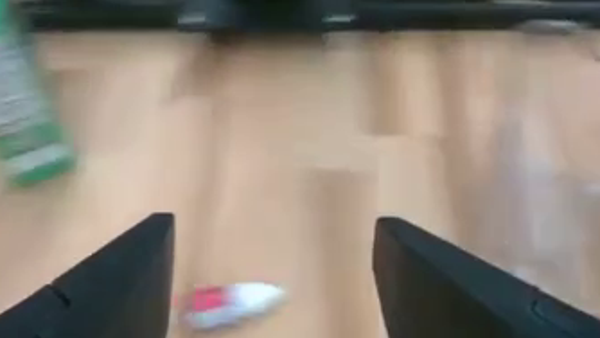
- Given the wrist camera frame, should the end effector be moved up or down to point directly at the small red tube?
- Down.
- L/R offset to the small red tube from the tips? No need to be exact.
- 1 centimetre to the left.
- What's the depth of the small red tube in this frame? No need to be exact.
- 29 centimetres.
